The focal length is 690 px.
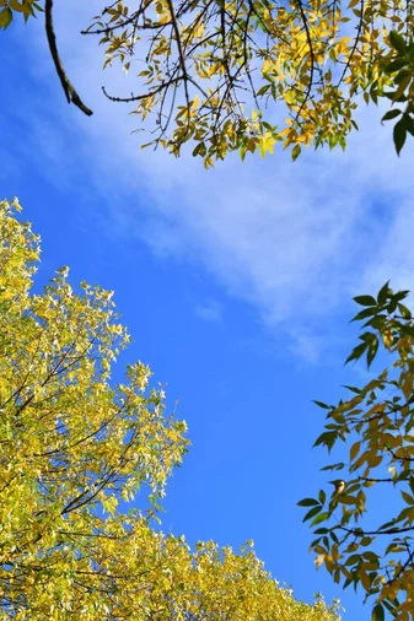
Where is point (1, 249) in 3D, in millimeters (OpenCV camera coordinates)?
(-2666, -790, 8883)

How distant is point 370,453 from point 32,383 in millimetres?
6180

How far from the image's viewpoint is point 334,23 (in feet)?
16.3

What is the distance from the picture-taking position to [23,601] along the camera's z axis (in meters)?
7.32

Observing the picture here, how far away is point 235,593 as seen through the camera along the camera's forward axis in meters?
12.8

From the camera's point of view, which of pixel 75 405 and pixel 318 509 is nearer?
pixel 318 509

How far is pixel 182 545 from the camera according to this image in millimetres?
9539

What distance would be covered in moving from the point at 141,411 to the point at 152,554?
2232 millimetres

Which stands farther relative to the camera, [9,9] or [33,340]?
[33,340]

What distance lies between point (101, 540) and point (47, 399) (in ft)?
5.80

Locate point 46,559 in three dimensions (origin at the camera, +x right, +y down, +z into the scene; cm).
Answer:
(-167, 258, 710)

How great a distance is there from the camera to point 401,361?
3012 millimetres

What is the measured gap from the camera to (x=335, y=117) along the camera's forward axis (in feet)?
16.8

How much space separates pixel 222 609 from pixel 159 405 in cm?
616

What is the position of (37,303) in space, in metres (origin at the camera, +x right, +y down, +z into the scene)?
(-2.26, -0.09, 9.11)

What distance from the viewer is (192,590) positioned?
1252 centimetres

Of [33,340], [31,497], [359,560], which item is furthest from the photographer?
[33,340]

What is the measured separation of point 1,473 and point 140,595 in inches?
101

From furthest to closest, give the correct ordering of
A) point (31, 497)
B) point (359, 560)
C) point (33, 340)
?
1. point (33, 340)
2. point (31, 497)
3. point (359, 560)

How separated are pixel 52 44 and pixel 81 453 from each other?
6.68 meters

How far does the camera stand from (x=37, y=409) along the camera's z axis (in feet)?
26.4

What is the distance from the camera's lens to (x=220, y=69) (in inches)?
194

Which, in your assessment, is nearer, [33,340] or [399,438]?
[399,438]
